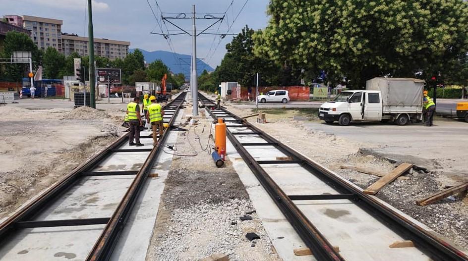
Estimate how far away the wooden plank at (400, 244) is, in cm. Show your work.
Edges: (388, 246), (414, 244)
Physical size ~ 33.0 cm
Apparent size = sqrt((414 - 388)**2 + (246 - 244)**2) = 26 px
Focal length ~ 350 px
Distance from the camera = focal length * physical size / apparent size = 350 * 33.0 / 26 = 444.2 cm
